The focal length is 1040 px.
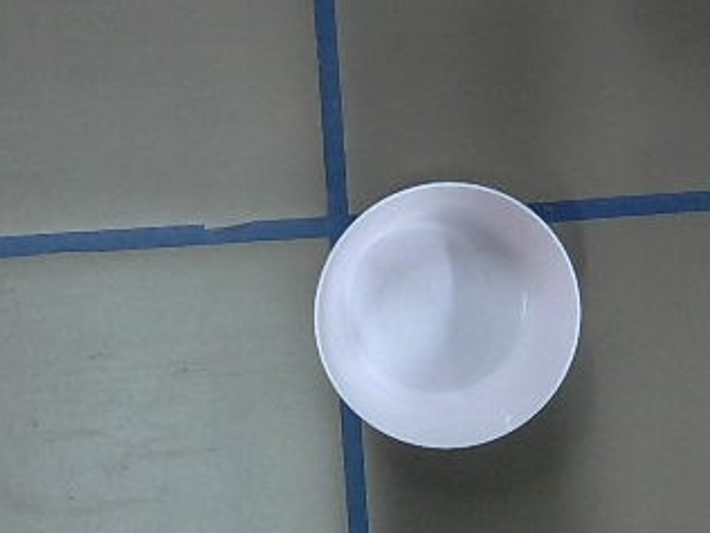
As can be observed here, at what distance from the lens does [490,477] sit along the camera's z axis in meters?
0.510

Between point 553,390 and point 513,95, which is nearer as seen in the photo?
point 553,390

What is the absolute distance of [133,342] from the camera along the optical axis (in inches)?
19.64

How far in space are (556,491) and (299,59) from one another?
244mm

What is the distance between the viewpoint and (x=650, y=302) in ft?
1.660

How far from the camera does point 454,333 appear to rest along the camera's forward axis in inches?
19.76

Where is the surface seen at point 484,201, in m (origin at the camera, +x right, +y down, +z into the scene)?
(0.058, -0.029, 0.465)

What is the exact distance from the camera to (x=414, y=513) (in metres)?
0.510

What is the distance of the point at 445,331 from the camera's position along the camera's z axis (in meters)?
0.502

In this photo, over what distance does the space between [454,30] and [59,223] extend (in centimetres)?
20.6

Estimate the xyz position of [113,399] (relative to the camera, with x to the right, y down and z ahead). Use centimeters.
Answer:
(-11.5, 6.4, 50.1)

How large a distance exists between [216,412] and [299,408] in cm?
4.0

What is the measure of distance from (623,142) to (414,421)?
0.548ft

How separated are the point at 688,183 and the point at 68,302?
30.2 centimetres

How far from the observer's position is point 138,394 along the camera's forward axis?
0.501 metres

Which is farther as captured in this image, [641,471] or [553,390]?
[641,471]

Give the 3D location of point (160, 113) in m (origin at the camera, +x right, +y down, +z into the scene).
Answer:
(-0.090, -0.071, 0.491)

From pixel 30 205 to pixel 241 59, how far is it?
0.119 metres

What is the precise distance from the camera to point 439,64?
49.3 cm

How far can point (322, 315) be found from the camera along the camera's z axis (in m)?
0.471
